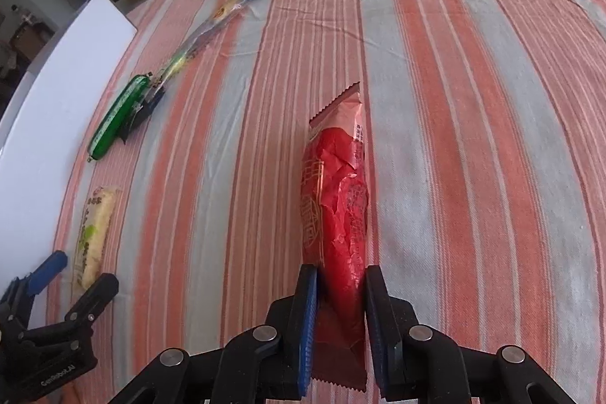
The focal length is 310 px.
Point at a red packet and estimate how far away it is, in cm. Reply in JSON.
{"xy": [332, 179], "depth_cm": 11.5}
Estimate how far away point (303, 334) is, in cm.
7.3
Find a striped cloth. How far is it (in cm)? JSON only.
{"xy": [549, 99], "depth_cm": 13.6}
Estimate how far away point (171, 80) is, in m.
0.242
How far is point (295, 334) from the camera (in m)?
0.073
